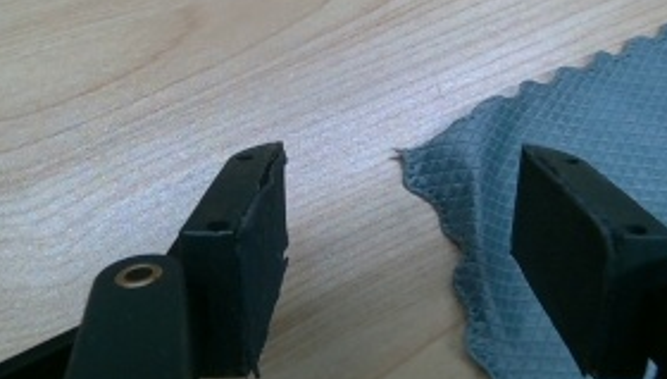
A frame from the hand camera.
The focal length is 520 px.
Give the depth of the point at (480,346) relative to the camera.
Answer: 11.5 cm
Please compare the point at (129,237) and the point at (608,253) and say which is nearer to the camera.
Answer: the point at (608,253)
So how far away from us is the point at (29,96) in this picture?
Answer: 13.1 cm
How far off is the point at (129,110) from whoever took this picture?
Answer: 13.1 cm
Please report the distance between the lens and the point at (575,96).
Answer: 13.5 cm
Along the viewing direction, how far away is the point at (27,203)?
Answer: 12.3 cm
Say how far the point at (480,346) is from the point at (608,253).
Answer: 5.4 cm
